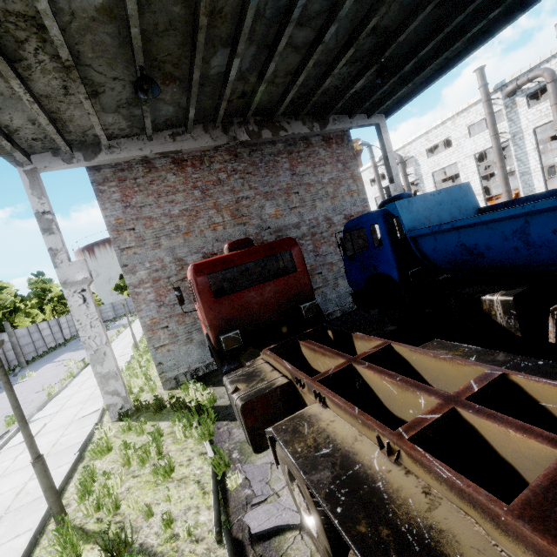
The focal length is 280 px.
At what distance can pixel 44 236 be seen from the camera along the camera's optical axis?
25.8 ft

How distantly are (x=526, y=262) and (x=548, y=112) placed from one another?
976 inches

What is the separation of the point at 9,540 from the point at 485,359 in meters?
8.05

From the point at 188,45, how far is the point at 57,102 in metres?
3.27

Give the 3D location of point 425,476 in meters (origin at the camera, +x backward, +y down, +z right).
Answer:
(-2.03, 1.44, 1.07)

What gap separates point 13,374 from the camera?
877 inches

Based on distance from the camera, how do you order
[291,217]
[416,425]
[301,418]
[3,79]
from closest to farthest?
[416,425], [301,418], [3,79], [291,217]

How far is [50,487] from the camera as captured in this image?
14.9 ft

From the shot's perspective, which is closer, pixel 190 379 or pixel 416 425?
pixel 416 425

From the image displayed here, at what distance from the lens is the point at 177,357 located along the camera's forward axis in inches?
384

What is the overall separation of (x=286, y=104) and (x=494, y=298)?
8.54 metres

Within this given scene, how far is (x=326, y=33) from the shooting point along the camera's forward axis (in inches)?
268

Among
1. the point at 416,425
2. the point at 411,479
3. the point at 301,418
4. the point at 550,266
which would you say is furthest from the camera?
the point at 550,266

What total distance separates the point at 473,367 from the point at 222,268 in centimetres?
508

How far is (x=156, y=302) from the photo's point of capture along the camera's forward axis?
31.3ft

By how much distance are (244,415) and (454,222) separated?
17.5 ft

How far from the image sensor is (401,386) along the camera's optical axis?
2971mm

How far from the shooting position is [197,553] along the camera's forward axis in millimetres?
3562

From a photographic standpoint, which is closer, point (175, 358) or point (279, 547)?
point (279, 547)

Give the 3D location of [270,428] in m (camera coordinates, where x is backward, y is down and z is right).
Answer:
(-3.31, 1.79, -0.10)

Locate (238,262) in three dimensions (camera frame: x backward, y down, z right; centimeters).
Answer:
(-670, -39, -97)

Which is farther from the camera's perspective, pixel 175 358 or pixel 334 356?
pixel 175 358

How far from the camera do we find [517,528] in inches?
57.4
